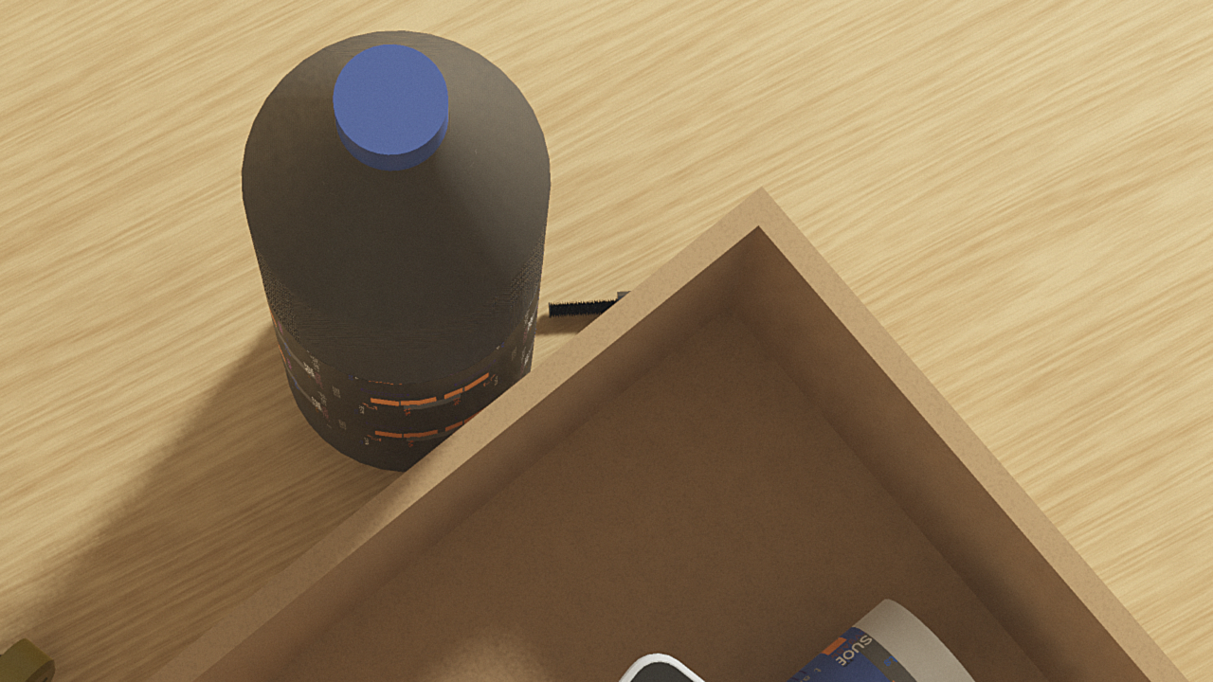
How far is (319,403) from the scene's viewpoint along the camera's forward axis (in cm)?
107.0

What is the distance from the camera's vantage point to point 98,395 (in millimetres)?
1140

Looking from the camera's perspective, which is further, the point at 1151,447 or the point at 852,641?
the point at 1151,447

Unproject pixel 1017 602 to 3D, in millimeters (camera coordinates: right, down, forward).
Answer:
(138, 88, 1092)

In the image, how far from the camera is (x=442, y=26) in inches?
46.26

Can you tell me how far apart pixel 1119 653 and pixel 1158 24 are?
0.273 meters

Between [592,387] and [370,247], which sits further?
[592,387]

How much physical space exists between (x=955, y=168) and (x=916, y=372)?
0.525 feet

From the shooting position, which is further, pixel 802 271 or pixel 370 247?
pixel 802 271

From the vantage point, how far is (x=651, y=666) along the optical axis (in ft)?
3.407

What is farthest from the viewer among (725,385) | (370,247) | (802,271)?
(725,385)

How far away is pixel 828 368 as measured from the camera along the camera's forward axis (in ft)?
3.583

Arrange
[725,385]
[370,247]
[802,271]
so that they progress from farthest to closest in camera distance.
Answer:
[725,385], [802,271], [370,247]

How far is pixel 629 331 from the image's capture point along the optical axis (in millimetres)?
1034

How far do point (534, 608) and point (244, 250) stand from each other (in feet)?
0.540

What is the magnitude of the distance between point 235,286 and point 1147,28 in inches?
13.58

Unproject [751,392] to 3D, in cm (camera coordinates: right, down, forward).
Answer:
(5.2, 1.8, 114.8)

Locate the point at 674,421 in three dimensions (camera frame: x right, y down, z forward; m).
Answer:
(0.024, 0.028, 1.145)

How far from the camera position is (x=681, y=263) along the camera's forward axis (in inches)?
40.80

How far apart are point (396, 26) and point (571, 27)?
6.4 centimetres

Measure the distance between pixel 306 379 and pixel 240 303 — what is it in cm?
11.3

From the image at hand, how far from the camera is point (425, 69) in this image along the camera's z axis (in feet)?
2.780

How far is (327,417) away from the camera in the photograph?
108.5cm
